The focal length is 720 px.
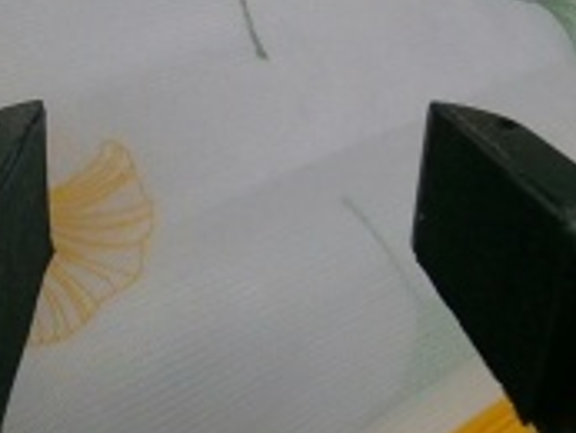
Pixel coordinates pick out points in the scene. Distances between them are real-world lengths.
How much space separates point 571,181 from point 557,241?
0.033 ft

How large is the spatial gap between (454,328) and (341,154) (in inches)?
1.80

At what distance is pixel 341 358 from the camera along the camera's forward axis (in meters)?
0.16

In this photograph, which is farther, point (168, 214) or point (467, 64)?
point (467, 64)

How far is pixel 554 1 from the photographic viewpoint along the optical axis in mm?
222

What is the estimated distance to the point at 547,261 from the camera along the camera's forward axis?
0.266 ft

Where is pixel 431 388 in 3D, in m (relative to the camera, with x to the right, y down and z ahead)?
(0.029, 0.036, 0.165)

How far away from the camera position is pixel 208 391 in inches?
5.63

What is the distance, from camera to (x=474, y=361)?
0.565 feet

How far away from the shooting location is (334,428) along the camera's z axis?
0.15m

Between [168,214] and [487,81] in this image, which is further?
[487,81]

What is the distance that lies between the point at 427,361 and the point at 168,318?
0.06 metres

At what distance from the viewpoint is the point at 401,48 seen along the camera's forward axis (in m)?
0.19

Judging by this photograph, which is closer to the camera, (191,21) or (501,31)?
(191,21)

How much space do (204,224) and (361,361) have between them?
44 millimetres

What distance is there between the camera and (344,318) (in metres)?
0.16

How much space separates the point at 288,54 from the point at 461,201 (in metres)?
0.08

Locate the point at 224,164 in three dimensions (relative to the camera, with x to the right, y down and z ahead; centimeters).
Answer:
(-1.4, -1.1, 15.5)

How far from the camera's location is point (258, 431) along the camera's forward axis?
146 millimetres

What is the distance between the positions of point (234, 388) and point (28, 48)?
0.264 feet

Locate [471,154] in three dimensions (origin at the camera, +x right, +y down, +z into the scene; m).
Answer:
(0.022, -0.008, 0.095)
